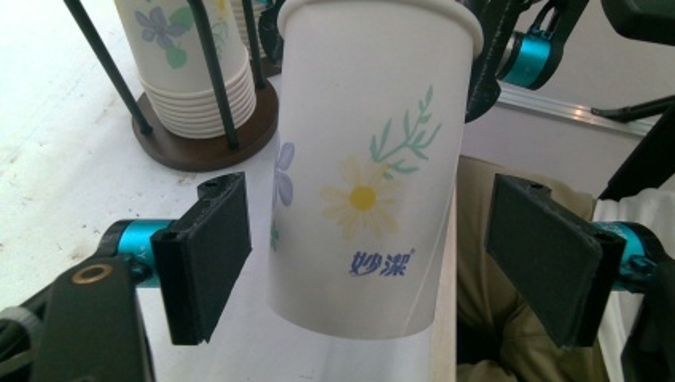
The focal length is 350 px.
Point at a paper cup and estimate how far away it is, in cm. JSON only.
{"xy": [376, 83], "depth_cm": 8.2}
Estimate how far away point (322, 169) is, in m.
0.09
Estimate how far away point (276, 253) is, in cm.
9.9
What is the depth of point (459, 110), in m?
0.09
